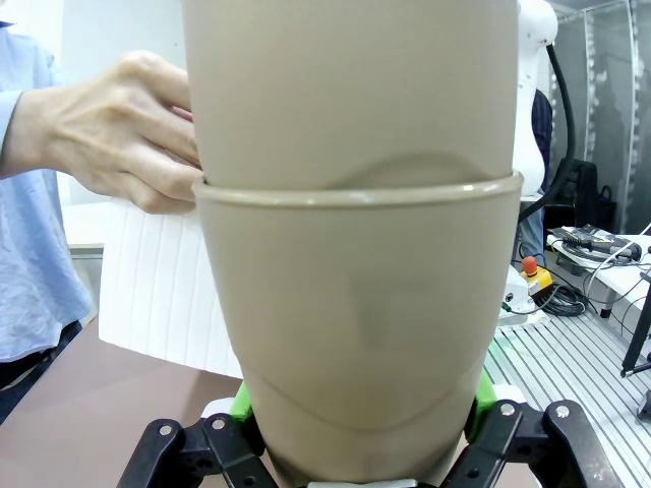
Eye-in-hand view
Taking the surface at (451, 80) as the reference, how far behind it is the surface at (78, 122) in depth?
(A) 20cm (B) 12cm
B
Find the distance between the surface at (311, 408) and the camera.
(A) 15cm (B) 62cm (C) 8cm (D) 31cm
C
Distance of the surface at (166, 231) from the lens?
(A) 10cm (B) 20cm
B
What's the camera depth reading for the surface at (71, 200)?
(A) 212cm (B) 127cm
B
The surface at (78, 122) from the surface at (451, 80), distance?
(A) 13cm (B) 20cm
B
